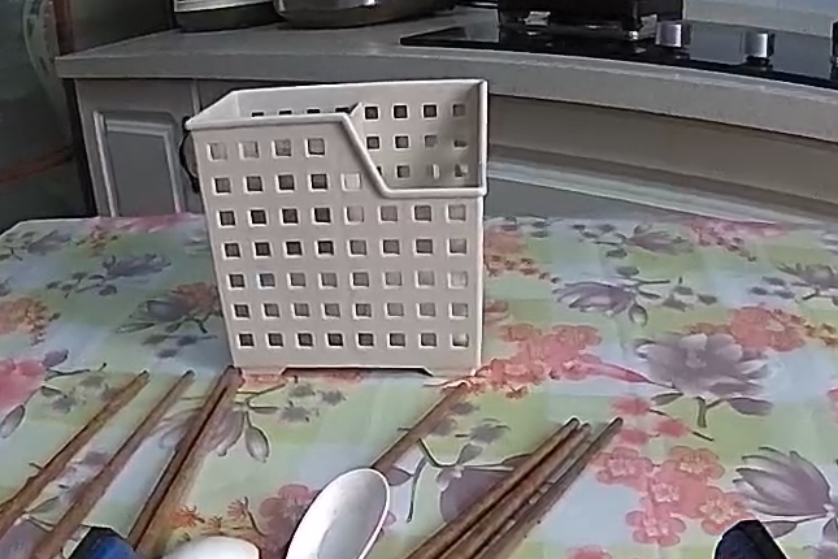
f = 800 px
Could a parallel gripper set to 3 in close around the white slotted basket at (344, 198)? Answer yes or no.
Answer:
no
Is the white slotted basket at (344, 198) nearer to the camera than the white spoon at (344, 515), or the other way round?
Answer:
Comparing how far the white spoon at (344, 515) and the white slotted basket at (344, 198) are from the camera, the nearer is the white spoon.
